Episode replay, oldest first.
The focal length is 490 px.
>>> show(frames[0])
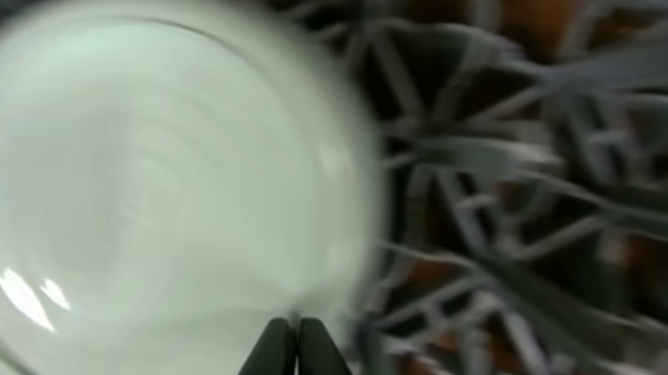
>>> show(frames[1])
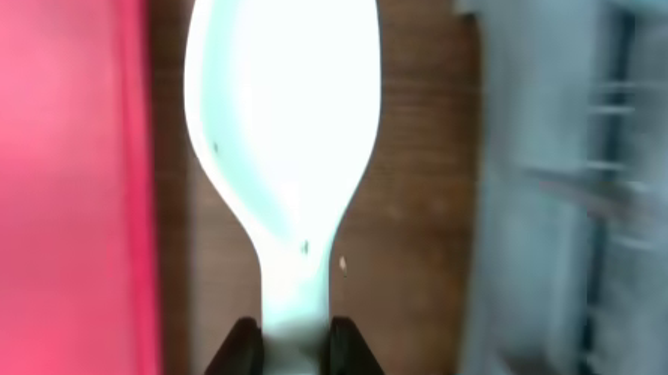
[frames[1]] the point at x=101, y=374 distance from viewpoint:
19.9 centimeters
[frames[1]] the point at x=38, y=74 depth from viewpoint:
17.7 centimeters
